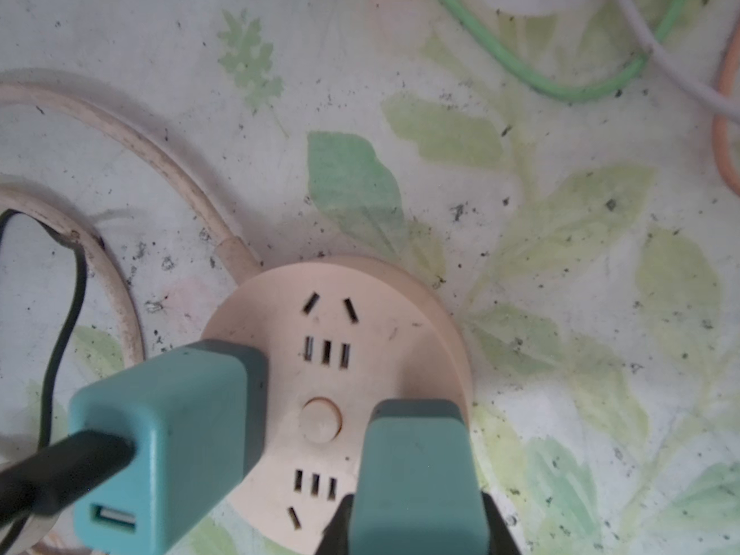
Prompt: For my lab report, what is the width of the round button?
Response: 1.4 cm.

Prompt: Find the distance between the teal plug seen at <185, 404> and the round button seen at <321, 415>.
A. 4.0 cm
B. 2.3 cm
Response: A

